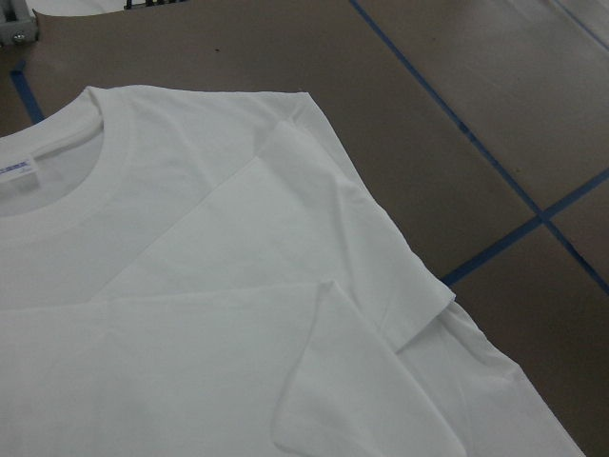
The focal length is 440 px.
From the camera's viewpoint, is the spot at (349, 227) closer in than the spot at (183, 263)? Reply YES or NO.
NO
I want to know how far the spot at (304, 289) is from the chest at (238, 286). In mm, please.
Between the spot at (304, 289) and the chest at (238, 286), the distance is 52 millimetres.
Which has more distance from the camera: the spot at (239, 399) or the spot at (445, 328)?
Of the spot at (445, 328) and the spot at (239, 399), the one farther from the camera is the spot at (445, 328).
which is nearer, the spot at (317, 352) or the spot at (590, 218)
In the depth comparison of the spot at (317, 352) and the spot at (590, 218), the closer one is the spot at (317, 352).
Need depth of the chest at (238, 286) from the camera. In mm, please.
Relative to the camera, the chest at (238, 286) sits at a depth of 342 millimetres.
